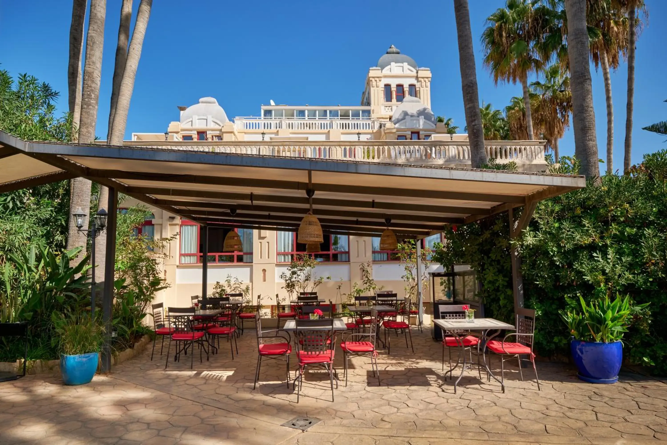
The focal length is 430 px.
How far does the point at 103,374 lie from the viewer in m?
6.33

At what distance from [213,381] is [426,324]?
7.49 m

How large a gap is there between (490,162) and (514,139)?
15968 millimetres

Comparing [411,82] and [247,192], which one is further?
[411,82]

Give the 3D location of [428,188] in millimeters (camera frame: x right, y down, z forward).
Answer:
(1326, -482, 5961)

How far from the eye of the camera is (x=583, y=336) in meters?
5.70

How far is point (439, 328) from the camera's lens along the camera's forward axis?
901 cm

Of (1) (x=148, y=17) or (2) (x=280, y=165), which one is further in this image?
(1) (x=148, y=17)

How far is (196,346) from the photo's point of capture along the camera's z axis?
29.0 ft

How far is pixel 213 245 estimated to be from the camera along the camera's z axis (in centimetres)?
1712

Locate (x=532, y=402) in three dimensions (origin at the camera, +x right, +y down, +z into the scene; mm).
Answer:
(2260, 2040, 4832)

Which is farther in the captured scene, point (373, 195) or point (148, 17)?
point (148, 17)

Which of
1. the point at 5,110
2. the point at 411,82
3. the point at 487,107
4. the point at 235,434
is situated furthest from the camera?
the point at 411,82

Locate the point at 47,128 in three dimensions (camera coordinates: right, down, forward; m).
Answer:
(-6.71, -2.20, 9.96)

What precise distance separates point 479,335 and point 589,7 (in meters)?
11.9

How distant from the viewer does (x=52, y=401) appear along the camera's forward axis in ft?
16.6

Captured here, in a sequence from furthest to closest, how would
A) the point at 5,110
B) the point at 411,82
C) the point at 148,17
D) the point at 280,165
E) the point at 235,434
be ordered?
the point at 411,82 → the point at 148,17 → the point at 5,110 → the point at 280,165 → the point at 235,434

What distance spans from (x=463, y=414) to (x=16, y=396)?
5.35m

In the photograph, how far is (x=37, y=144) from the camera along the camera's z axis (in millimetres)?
4500

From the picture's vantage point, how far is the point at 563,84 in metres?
20.6

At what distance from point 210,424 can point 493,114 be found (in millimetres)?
24339

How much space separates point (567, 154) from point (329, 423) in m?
6.03

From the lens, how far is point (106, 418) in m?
4.45
